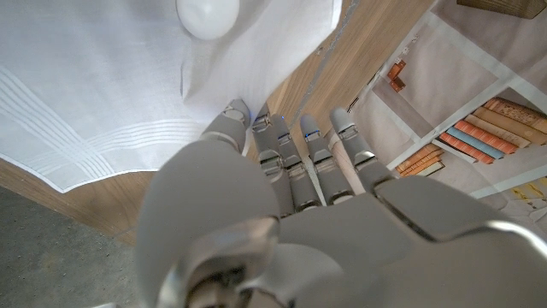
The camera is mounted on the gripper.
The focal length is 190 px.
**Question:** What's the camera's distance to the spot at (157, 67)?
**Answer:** 0.200 meters, roughly.

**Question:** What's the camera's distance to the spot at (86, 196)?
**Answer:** 0.299 meters, roughly.

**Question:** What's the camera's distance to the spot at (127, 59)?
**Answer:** 0.181 meters, roughly.

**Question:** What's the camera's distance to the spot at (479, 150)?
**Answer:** 0.421 meters, roughly.

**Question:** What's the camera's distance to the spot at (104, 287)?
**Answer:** 0.570 meters, roughly.

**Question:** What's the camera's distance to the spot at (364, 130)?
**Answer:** 0.637 meters, roughly.

